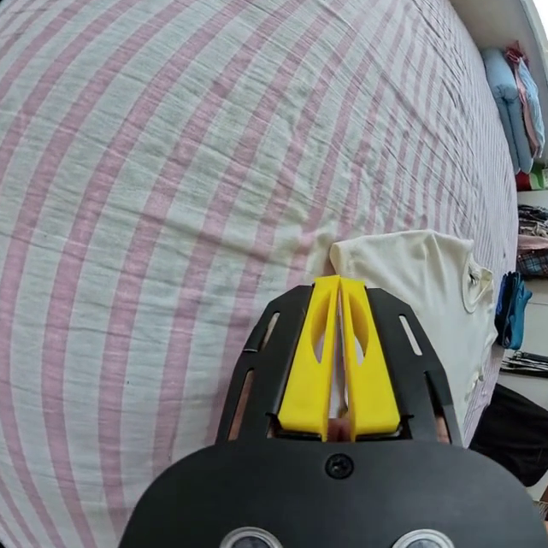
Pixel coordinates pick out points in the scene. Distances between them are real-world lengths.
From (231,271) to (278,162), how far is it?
0.086 meters

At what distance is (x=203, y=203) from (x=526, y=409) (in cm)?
193.9

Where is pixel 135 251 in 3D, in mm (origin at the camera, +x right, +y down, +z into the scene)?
(-79, -13, 128)

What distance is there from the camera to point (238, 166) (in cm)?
15.6

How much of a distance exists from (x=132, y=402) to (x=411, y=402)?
5.92 inches

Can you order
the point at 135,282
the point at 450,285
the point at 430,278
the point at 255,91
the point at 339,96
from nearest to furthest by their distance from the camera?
the point at 135,282 < the point at 255,91 < the point at 339,96 < the point at 430,278 < the point at 450,285

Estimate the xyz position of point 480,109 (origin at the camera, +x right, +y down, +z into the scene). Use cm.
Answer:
(59.8, -53.1, 45.4)

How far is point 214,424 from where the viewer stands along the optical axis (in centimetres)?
15.3

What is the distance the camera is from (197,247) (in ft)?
0.483

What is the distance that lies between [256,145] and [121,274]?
119 millimetres

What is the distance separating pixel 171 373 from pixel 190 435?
49mm

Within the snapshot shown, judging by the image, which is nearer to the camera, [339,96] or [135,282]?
[135,282]

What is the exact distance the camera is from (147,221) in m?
0.130

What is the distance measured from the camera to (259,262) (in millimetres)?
170

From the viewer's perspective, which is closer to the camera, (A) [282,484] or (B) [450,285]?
(A) [282,484]

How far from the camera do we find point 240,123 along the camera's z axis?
0.500 feet

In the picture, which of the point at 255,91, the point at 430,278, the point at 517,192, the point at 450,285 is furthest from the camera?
the point at 517,192

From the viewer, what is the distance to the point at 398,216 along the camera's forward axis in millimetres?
258

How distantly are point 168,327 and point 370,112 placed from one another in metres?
0.281

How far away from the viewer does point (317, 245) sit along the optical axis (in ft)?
0.647

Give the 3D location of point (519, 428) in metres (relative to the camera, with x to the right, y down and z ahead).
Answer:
(1.477, 1.012, 0.771)

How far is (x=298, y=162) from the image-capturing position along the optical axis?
18.0 cm
